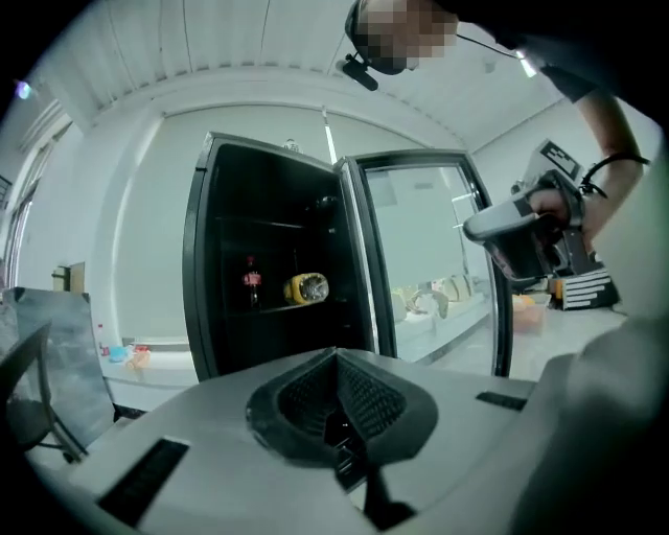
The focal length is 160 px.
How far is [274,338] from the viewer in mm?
514

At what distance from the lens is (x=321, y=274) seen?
0.508 meters

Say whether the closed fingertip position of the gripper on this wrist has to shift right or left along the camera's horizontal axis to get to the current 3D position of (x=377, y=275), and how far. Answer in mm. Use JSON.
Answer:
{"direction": "right", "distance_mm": 92}

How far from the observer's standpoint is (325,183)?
1.470ft

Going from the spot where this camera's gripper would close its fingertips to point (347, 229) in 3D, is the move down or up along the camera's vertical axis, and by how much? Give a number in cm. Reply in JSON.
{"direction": "up", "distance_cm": 16.0}

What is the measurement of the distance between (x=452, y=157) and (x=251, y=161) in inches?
23.31

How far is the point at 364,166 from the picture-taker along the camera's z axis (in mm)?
417

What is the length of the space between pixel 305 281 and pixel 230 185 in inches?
13.22

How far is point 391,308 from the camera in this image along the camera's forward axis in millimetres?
357

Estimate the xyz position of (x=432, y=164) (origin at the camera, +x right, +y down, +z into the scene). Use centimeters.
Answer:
(30.6, -33.0, 39.8)

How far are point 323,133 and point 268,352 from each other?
1923 millimetres

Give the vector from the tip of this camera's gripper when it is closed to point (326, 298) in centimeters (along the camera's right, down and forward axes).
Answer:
(-3.5, 4.0, 38.2)

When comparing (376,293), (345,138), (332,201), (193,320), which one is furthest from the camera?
(345,138)

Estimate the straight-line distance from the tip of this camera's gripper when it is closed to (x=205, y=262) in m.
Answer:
0.268

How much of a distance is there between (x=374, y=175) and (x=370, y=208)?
0.451 ft

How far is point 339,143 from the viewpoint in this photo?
4.543 ft

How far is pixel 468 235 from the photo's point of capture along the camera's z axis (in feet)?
0.471

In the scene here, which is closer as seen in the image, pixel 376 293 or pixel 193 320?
pixel 193 320

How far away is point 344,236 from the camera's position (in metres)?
0.430

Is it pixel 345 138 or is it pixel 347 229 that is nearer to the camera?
pixel 347 229

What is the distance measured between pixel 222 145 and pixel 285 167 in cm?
16.7

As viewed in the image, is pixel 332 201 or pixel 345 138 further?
pixel 345 138

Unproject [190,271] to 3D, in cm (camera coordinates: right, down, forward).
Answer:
(-22.9, 0.4, 19.8)

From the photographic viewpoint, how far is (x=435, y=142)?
1930 millimetres

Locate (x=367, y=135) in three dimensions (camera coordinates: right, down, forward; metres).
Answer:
(0.389, -1.620, 1.553)

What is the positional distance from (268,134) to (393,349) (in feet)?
6.081

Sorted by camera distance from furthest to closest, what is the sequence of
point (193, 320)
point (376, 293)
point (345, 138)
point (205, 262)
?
point (345, 138), point (376, 293), point (205, 262), point (193, 320)
